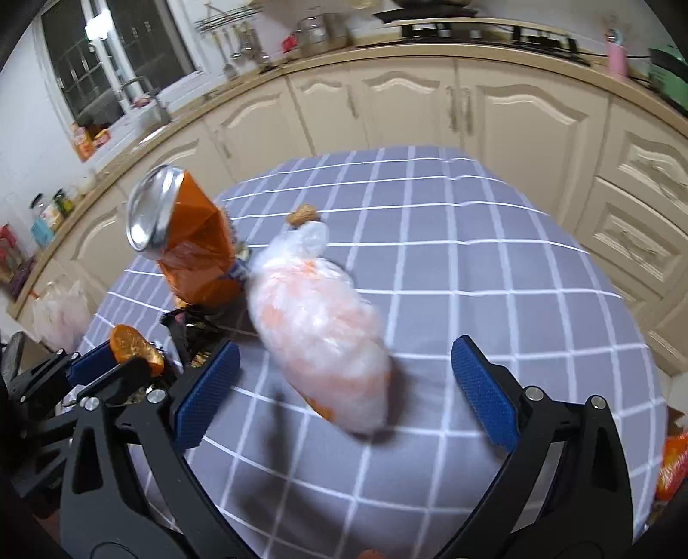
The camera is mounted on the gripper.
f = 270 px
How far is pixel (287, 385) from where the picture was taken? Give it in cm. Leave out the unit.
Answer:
13.1
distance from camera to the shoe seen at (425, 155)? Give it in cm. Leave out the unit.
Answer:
Not found
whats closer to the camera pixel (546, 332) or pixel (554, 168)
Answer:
pixel (546, 332)
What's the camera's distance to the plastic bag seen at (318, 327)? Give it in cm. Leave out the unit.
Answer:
8.4
